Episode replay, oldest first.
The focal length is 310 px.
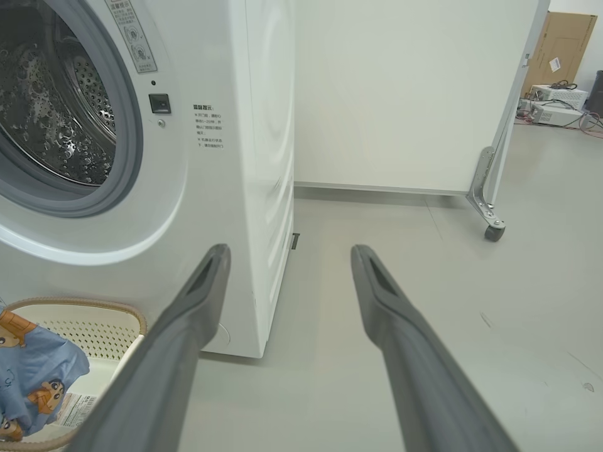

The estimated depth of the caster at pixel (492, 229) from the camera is 96.3cm.
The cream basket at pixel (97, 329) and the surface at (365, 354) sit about 52.5cm from each other.
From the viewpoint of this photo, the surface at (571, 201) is 122.7cm away.
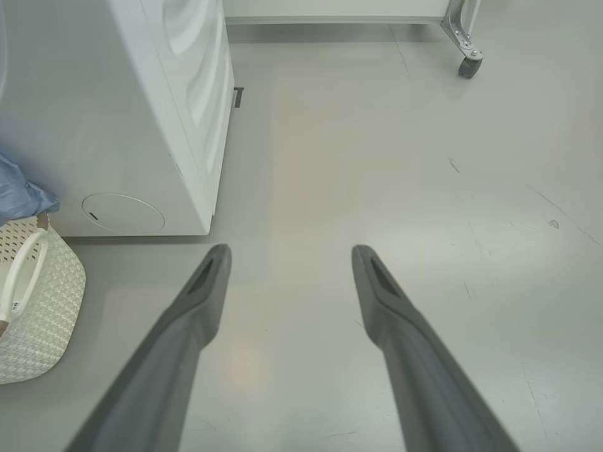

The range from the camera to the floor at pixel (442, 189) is 62.4cm.
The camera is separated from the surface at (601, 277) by 51.5cm.
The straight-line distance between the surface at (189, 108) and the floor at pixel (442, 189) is 48.3cm.
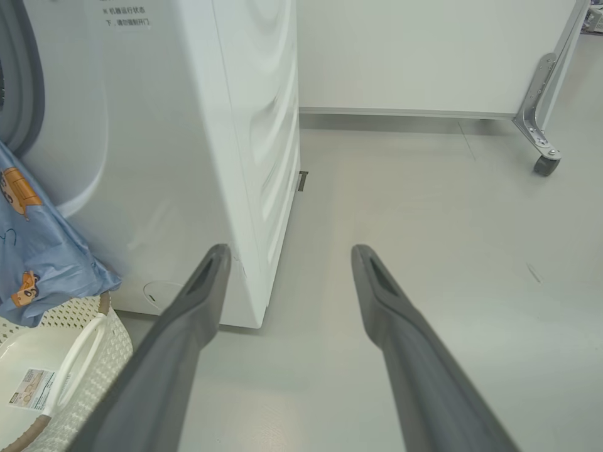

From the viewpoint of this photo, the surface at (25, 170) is 30.4cm away.
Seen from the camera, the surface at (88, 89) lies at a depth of 24.5cm.
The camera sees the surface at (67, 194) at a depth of 32.6cm.
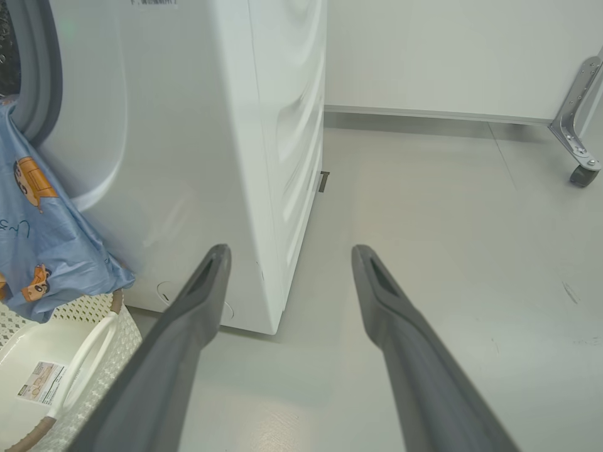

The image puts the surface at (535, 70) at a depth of 77.8cm.
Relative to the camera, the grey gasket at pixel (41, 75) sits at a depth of 23.9cm.
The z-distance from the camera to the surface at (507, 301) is 53.1cm.
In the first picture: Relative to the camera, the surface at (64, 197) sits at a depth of 44.5cm.
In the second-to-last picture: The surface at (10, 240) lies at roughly 30.6cm from the camera.
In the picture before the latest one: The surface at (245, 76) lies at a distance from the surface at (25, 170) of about 25.6cm.
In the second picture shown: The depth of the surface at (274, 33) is 102.7cm.
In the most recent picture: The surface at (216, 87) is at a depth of 20.8cm.
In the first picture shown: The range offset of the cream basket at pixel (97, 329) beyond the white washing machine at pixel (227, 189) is 14.9cm.
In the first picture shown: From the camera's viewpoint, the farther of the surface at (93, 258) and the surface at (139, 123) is the surface at (93, 258).
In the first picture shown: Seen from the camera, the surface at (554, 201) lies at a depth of 122.7cm.
